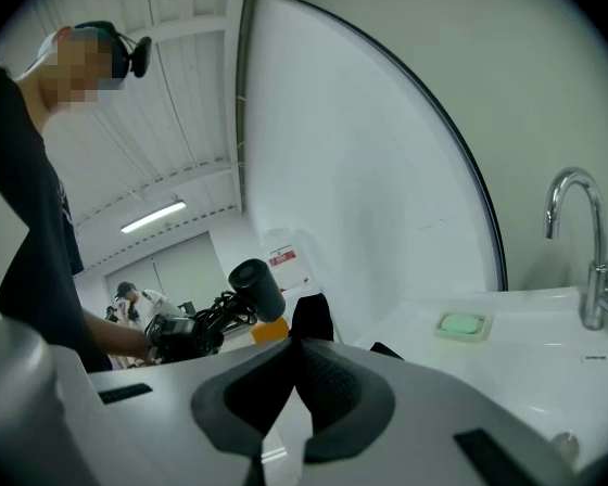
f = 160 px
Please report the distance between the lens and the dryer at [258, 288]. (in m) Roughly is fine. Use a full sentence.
From the lens, the dryer at [258, 288] is about 0.3 m away.
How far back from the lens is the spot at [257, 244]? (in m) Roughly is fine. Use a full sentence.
In camera coordinates, the spot at [257, 244] has a depth of 3.9 m.
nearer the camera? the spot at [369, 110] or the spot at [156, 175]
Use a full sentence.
For the spot at [369, 110] versus the spot at [156, 175], closer to the camera is the spot at [369, 110].
